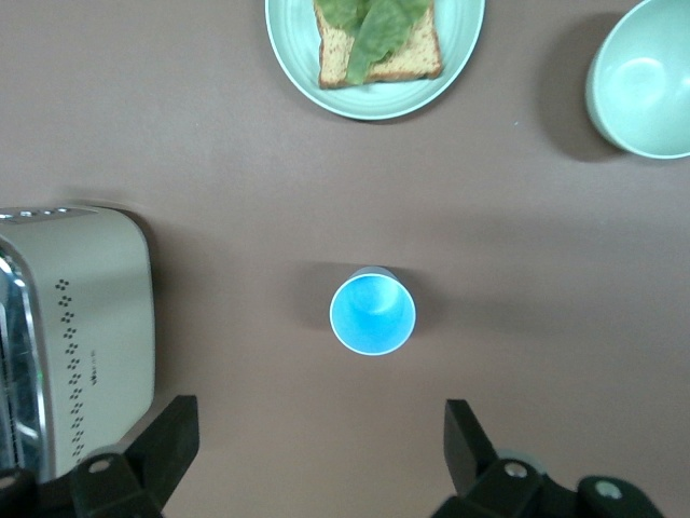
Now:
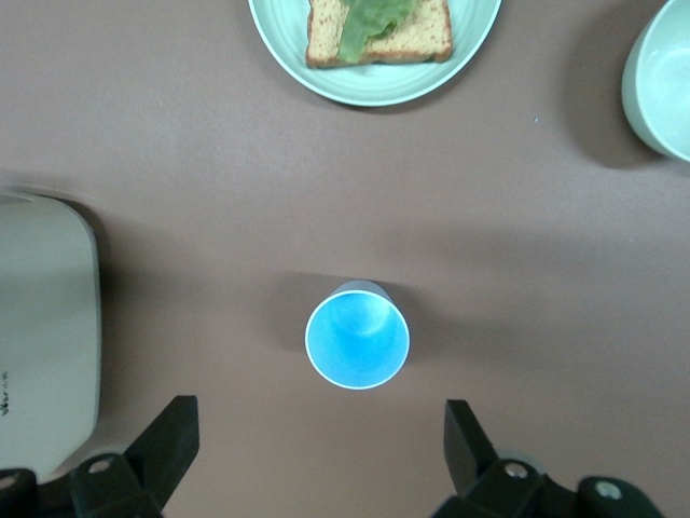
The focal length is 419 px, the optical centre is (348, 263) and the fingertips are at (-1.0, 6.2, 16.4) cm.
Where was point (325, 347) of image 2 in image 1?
[346, 324]
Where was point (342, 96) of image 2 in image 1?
[350, 112]
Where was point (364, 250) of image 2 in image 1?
[375, 241]
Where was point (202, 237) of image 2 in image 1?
[236, 236]
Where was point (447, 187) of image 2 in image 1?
[443, 183]
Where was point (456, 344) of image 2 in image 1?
[456, 317]
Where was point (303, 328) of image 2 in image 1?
[326, 309]
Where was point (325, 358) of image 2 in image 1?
[346, 332]
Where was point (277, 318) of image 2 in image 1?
[303, 302]
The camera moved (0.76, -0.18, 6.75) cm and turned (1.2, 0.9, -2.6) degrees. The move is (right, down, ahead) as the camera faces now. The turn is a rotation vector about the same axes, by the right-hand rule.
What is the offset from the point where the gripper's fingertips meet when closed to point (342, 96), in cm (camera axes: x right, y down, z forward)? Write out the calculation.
Same point in image 1: (350, 112)
Lens distortion: small
With the camera's turn undone = (350, 112) rotated by (-1.2, -0.9, 2.6) degrees = (350, 122)
Shift in y = 122 − 96 = 26 px
Pixels from centre = 122 − 263 = -141 px
Depth = (focal length × move down − pixels from centre × move ahead) / shift = (419 × (-0.18) − (-141) × 6.75) / 26 = (-75.42 − (-951.75)) / 26 = 876.33 / 26 = 33.7 cm
Right of the camera = (x − centre x) × depth / focal length = (342 − 348) × 33.7 / 419 = -0.5 cm
Down from the camera = (y − centre y) × depth / focal length = (96 − 263) × 33.7 / 419 = -13.4 cm
Offset = (right, down, depth) − fingertips = (-0.5, -13.4, 33.7) − (-1.0, 6.2, 16.4) = (0.5, -19.6, 17.3) cm
If I closed now, would that point be between the fingertips? no
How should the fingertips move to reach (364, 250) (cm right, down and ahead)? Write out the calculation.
Same point in image 1: (375, 241)
Lens distortion: small
With the camera's turn undone = (375, 241) rotated by (-1.2, -0.9, 2.6) degrees = (369, 251)
Shift in x = 369 − 364 = 5 px, too small to triangulate
Depth by eye ≈ 38.1 cm
Right of the camera = (x − centre x) × depth / focal length = (364 − 348) × 38.1 / 419 = 1.5 cm
Down from the camera = (y − centre y) × depth / focal length = (250 − 263) × 38.1 / 419 = -1.2 cm
Offset = (right, down, depth) − fingertips = (1.5, -1.2, 38.1) − (-1.0, 6.2, 16.4) = (2.5, -7.4, 21.7) cm
If I closed now, would that point be between the fingertips? no
